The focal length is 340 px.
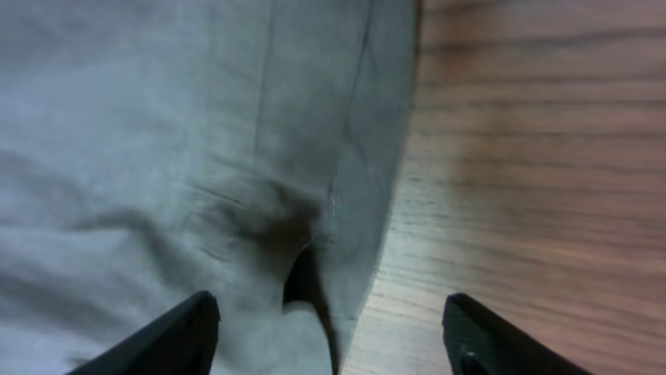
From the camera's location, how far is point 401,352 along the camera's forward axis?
0.157 metres

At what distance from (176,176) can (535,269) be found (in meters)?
0.140

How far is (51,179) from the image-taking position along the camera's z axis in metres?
0.155

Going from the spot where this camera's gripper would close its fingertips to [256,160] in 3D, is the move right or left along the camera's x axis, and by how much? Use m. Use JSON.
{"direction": "left", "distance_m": 0.027}

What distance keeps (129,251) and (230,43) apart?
0.115 meters

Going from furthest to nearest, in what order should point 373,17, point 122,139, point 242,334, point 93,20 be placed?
point 242,334 > point 122,139 > point 93,20 > point 373,17

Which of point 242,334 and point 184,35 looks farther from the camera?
point 242,334

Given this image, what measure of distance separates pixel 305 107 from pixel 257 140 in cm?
2.2

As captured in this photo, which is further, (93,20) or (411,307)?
(411,307)

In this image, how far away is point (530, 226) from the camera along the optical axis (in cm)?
11.2

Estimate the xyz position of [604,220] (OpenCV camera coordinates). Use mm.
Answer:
(86, 11, 105)

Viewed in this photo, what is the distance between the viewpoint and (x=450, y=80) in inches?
3.83

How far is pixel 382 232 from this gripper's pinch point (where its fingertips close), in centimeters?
4.2

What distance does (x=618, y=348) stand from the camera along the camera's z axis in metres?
0.126

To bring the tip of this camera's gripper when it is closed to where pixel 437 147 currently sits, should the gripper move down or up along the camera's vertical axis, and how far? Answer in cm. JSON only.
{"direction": "up", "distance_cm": 4.7}

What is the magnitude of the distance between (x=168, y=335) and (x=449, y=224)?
0.092 metres

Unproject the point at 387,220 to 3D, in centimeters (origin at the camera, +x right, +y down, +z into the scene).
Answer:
(2.1, 1.3, 12.5)

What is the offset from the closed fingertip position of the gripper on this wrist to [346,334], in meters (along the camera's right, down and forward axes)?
(0.008, 0.036, 0.066)

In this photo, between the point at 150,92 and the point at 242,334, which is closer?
the point at 150,92

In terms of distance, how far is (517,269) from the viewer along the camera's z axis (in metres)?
0.121

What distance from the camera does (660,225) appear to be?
0.102m

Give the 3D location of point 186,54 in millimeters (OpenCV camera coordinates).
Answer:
(-48, -44, 113)

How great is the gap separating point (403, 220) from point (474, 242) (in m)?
0.026

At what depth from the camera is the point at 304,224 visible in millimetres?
134

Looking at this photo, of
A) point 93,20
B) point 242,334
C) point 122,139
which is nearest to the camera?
point 93,20

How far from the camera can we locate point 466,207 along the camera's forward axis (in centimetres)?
11.5

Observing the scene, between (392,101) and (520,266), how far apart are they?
2.95 inches
